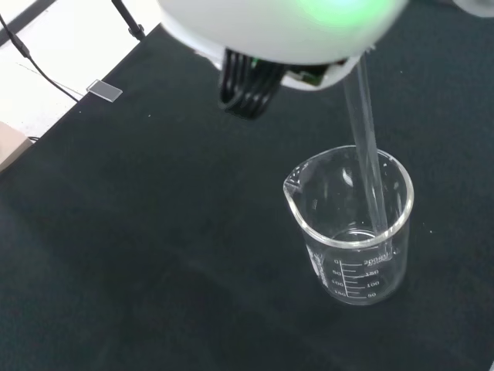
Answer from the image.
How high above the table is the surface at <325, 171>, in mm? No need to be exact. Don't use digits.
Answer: Eighty-two millimetres.
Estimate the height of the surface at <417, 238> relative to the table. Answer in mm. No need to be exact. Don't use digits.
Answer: Zero millimetres.
